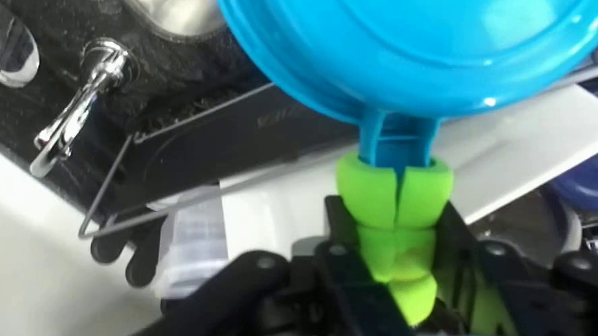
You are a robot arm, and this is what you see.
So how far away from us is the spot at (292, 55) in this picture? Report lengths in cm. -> 11.9 cm or so.
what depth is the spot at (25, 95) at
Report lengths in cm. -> The depth is 45.3 cm.
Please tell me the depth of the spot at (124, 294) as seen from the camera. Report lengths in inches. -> The depth is 19.1 in.
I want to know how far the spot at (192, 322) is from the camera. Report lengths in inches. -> I'd estimate 3.8 in.
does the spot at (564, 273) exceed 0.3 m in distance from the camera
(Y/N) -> N.
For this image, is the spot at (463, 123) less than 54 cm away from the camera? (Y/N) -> Y.
